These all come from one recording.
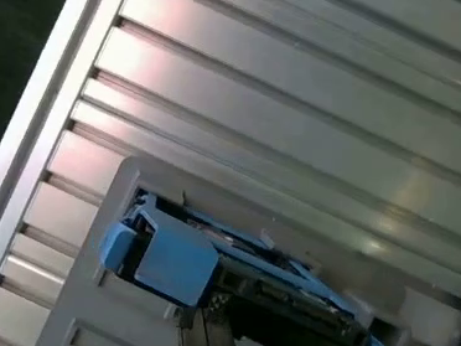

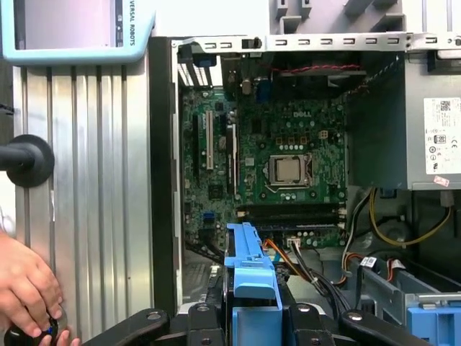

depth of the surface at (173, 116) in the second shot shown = 27.9cm.
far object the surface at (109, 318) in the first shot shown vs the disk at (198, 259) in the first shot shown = The surface at (109, 318) in the first shot shown.
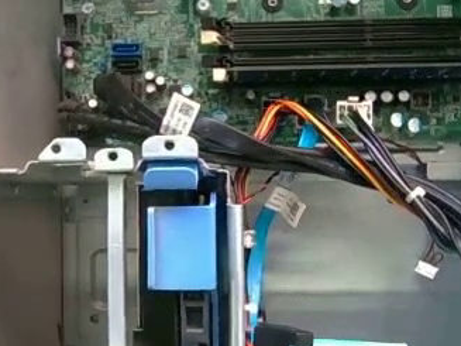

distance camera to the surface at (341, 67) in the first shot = 35.2cm.
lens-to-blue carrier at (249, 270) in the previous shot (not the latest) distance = 13.9cm.
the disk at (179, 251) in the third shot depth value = 17.2cm.
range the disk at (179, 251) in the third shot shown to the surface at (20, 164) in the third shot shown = 10.5cm.
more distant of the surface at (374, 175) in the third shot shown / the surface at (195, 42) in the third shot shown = The surface at (195, 42) in the third shot shown.
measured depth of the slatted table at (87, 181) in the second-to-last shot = 45.0cm.
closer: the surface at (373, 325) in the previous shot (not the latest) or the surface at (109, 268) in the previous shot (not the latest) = The surface at (373, 325) in the previous shot (not the latest).
